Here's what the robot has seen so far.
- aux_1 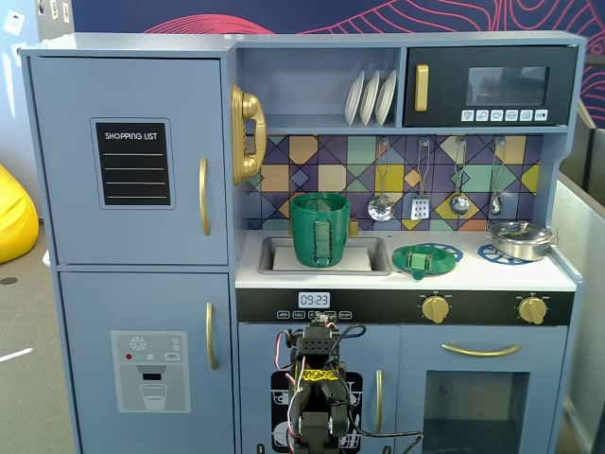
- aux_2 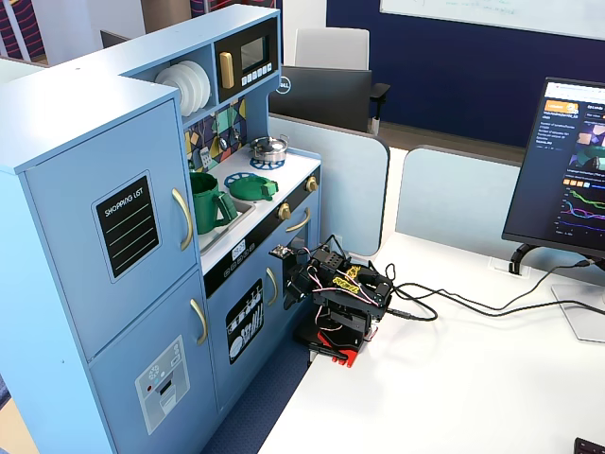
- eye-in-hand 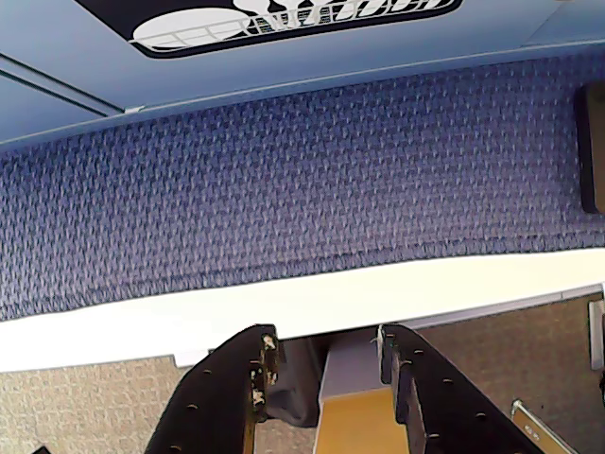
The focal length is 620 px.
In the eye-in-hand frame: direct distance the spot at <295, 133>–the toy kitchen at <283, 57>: 0.066 m
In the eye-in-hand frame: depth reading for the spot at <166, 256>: 0.356 m
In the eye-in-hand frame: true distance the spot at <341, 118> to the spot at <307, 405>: 0.284 m
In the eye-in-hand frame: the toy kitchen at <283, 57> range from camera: 0.287 m
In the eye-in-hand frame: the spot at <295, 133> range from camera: 0.347 m
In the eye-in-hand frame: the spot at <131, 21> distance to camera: 0.222 m
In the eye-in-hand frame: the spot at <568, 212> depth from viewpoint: 0.347 m
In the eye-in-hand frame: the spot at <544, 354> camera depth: 0.703 m
